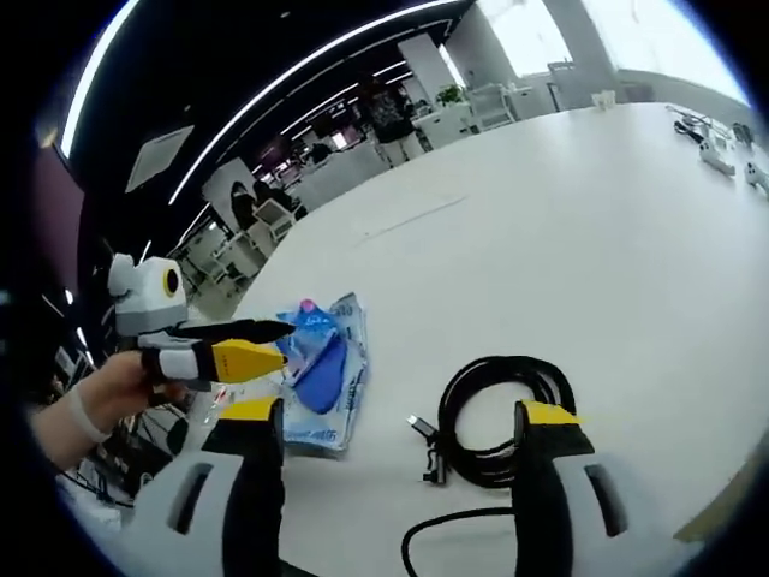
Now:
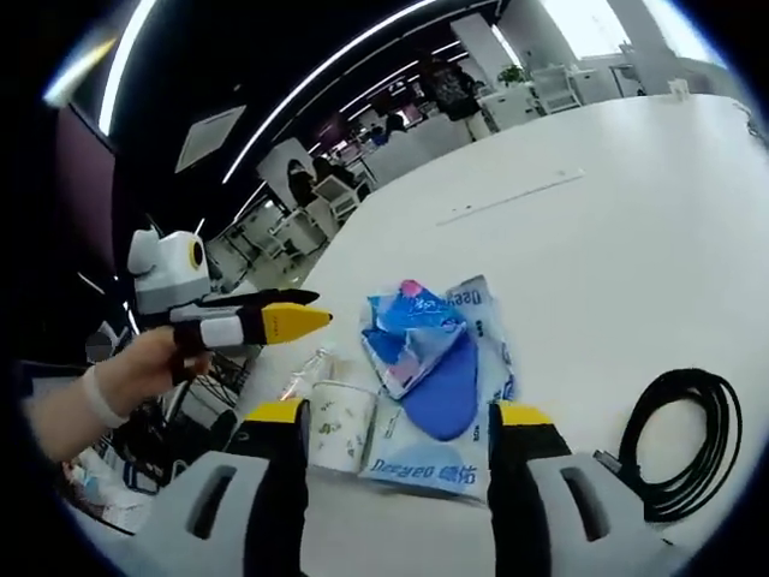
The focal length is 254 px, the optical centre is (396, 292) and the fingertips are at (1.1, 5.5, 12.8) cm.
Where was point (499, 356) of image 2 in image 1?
[358, 352]
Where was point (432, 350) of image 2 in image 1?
[313, 350]
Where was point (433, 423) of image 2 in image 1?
[312, 402]
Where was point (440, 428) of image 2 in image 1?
[316, 404]
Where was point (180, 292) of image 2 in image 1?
[153, 318]
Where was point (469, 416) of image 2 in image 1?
[335, 395]
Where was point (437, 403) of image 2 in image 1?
[316, 387]
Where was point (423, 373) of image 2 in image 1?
[308, 366]
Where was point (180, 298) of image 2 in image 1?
[153, 324]
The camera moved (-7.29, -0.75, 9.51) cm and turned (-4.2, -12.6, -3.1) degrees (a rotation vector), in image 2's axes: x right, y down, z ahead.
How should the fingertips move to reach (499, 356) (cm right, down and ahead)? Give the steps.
Match in image 1: (358, 352)
Lens distortion: too large to triangulate
Depth by eye ≈ 20.6 cm
Right of the camera ≈ 9.1 cm
Down from the camera ≈ 5.7 cm
From the fingertips = (right, down, depth) - fingertips = (9.1, 5.7, 20.6) - (1.1, 5.5, 12.8) = (8.0, 0.2, 7.8) cm
Between the fingers? no
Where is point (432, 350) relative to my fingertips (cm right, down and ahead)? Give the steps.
Match in image 1: (313, 350)
Lens distortion: too large to triangulate
Depth by eye ≈ 22.3 cm
Right of the camera ≈ 3.2 cm
Down from the camera ≈ 5.3 cm
From the fingertips = (right, down, depth) - fingertips = (3.2, 5.3, 22.3) - (1.1, 5.5, 12.8) = (2.1, -0.2, 9.5) cm
Between the fingers? no
